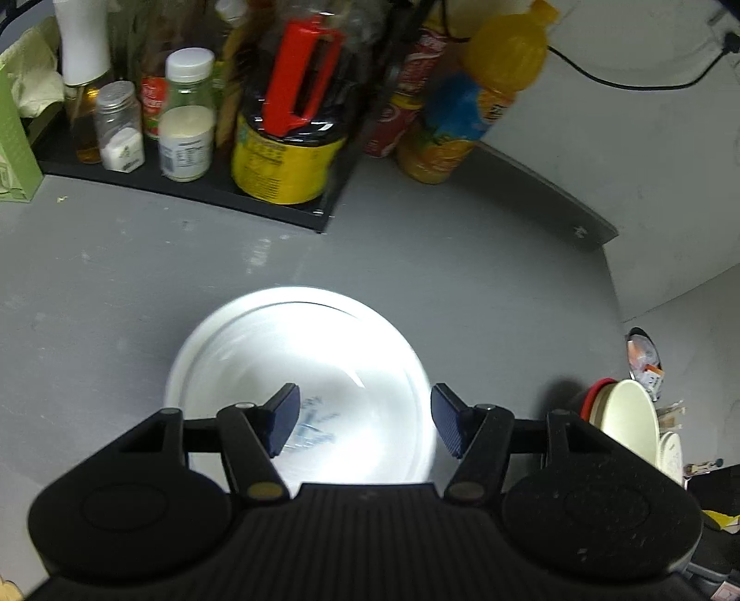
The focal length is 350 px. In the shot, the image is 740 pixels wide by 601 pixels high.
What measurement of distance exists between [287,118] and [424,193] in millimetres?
235

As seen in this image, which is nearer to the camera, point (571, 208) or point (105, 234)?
point (105, 234)

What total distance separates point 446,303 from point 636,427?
28.9cm

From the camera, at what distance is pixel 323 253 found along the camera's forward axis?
12.75 inches

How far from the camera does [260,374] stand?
249 mm

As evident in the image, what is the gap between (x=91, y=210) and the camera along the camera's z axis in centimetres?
24.1

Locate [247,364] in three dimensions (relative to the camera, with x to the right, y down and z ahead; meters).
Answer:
(-0.093, 0.044, 0.246)

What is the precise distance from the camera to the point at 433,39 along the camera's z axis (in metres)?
0.258

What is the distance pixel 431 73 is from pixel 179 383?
374mm

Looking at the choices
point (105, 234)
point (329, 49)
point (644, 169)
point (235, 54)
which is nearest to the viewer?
point (329, 49)

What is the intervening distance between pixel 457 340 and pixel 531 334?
12.1 centimetres

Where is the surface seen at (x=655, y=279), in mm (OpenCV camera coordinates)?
(792, -73, 699)

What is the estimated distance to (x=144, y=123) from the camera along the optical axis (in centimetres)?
25.0

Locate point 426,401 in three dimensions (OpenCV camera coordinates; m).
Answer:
(0.045, 0.076, 0.262)

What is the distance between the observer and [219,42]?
0.617 ft

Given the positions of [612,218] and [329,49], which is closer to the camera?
[329,49]

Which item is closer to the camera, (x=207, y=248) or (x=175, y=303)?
(x=175, y=303)

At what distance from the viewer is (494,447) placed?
75 millimetres

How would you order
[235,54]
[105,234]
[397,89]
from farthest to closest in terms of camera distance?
[397,89]
[105,234]
[235,54]

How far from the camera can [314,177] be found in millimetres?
275

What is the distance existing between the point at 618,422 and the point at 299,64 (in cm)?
43.3

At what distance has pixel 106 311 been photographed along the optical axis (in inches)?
8.77

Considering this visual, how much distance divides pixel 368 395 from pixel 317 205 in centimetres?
17.8
